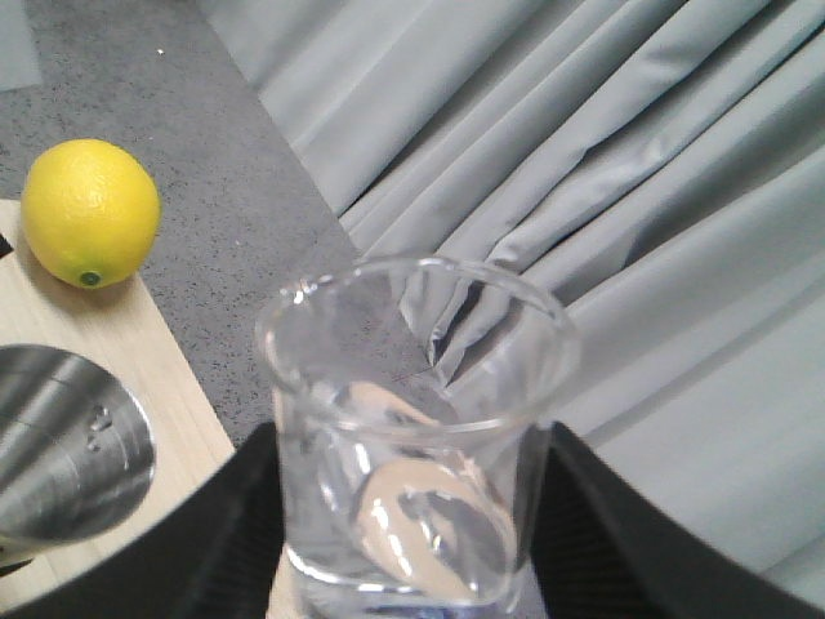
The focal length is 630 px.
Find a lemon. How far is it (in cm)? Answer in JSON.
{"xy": [90, 200], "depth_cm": 30.3}
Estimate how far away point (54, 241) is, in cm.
29.8
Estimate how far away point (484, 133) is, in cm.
61.9
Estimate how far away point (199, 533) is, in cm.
7.7
